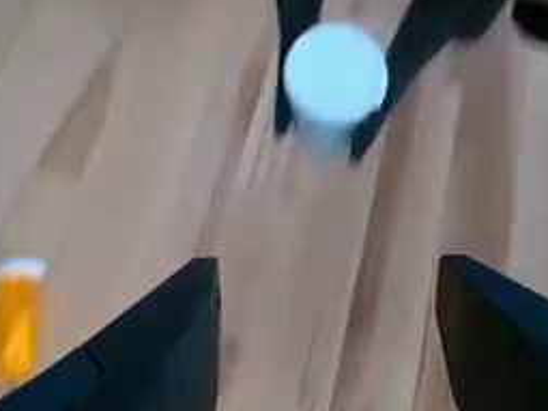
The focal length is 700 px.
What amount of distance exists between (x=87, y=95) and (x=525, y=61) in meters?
0.31

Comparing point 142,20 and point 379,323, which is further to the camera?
point 142,20

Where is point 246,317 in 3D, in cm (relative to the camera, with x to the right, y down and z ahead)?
(-1.6, 6.4, 41.0)

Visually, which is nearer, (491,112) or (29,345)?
(29,345)

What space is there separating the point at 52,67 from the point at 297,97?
336 millimetres

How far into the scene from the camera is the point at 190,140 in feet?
1.49

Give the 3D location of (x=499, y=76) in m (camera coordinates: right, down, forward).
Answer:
(0.158, -0.090, 0.480)

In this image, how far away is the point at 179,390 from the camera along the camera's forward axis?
0.251 feet

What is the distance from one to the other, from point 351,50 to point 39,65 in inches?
13.57

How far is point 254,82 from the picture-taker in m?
0.47

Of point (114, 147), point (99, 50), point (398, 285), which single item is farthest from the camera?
point (99, 50)

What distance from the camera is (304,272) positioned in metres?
0.42

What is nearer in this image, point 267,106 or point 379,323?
point 379,323

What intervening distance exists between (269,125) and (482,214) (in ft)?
0.48

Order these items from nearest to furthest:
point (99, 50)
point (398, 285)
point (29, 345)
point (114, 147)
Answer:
point (29, 345), point (398, 285), point (114, 147), point (99, 50)

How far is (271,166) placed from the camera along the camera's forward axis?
449 millimetres

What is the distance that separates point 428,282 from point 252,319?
0.11 metres

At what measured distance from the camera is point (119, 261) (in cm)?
42.0

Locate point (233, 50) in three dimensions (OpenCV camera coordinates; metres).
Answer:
(-0.028, -0.109, 0.483)

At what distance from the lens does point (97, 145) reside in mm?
451

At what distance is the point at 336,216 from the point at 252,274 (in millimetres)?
64

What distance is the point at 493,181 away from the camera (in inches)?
17.63

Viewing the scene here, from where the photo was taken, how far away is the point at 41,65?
47.3cm
